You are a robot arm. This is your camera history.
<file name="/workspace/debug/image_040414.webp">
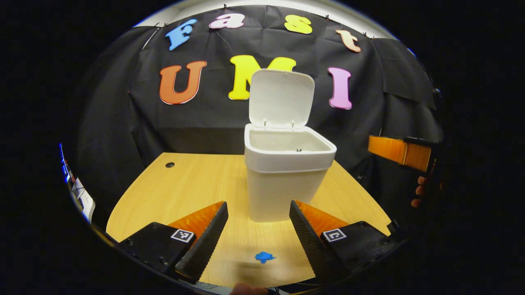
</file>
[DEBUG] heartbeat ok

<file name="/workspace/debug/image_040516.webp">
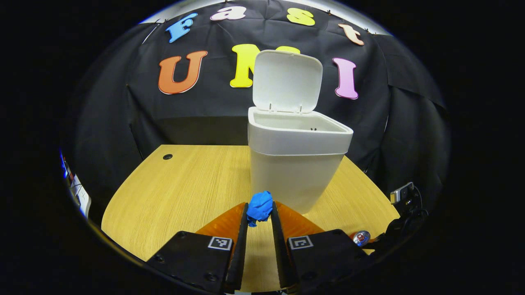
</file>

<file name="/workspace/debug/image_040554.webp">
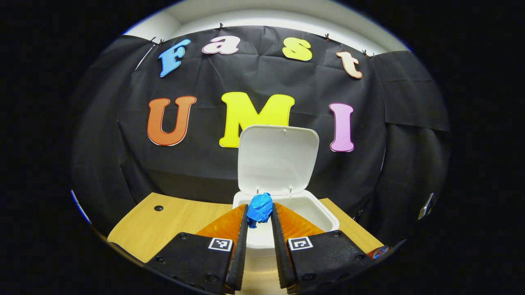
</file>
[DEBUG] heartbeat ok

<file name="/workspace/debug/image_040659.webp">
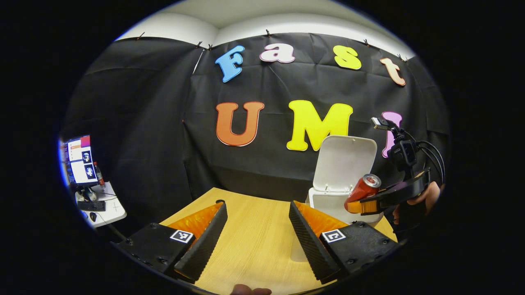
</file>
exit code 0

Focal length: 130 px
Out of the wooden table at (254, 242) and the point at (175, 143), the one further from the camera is the point at (175, 143).
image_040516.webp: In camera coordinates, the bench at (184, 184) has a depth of 390 millimeters.
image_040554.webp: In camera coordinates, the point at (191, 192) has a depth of 574 millimeters.
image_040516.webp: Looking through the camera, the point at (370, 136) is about 644 millimeters away.
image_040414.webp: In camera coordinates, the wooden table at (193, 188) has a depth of 383 millimeters.
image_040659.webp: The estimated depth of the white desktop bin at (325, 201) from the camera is 340 millimeters.
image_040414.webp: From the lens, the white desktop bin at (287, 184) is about 227 millimeters away.
